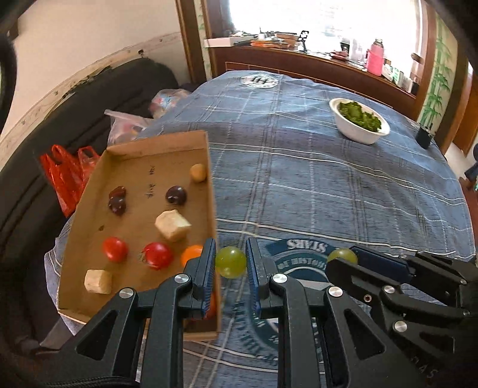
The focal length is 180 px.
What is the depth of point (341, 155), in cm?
29.1
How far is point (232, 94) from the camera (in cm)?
46.1
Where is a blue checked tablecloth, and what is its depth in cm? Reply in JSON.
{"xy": [328, 185], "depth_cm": 25.5}
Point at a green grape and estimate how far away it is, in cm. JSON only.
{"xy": [230, 262], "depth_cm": 11.0}
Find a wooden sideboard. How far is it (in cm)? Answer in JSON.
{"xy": [298, 62], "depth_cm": 64.9}
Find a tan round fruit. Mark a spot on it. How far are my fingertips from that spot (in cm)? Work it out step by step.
Where the fingertips would meet: pixel (229, 243), depth ≈ 13.1 cm
Tan round fruit: pixel (198, 172), depth ≈ 26.2 cm
Ahead = object depth - fingertip depth = 26.2 - 13.1 = 13.1 cm
Right of the fingertips ≈ -4.5 cm
Down from the fingertips ≈ -6.8 cm
Straight-line distance = √(ahead² + right² + down²) = √(13.1² + (-4.5)² + (-6.8)²) = 15.4 cm
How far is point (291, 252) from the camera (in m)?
0.200
